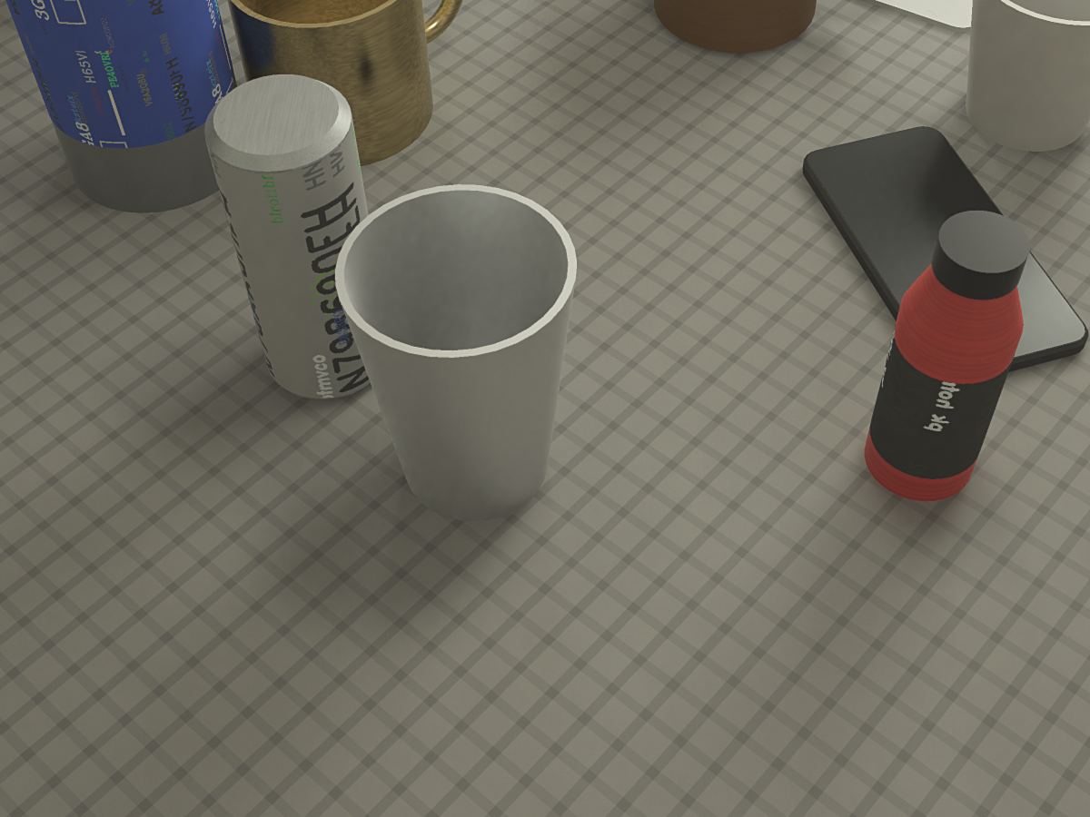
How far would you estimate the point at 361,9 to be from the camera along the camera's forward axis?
71.5 cm

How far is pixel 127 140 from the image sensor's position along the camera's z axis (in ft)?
2.082

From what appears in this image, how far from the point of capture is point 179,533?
55.3cm

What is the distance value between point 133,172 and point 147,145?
1.8cm

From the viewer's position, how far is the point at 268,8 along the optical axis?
0.695 meters

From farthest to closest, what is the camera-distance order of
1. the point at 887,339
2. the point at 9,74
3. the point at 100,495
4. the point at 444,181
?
1. the point at 9,74
2. the point at 444,181
3. the point at 887,339
4. the point at 100,495

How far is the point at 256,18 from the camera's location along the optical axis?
627 mm

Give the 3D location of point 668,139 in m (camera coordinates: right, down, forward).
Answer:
(0.061, -0.133, 0.693)

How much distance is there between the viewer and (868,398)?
587 millimetres

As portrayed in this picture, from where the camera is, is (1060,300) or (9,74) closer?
(1060,300)

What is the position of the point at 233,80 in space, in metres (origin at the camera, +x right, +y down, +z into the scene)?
(-0.148, -0.156, 0.667)

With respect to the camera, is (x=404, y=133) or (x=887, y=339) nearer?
(x=887, y=339)

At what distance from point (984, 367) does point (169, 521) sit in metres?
0.315

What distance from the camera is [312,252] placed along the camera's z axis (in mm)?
524

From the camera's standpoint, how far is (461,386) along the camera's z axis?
0.472 meters

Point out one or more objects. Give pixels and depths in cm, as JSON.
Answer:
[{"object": "cup", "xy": [458, 300], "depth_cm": 54.4}]

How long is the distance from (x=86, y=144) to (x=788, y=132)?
0.335 meters

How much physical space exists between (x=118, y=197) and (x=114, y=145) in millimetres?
33
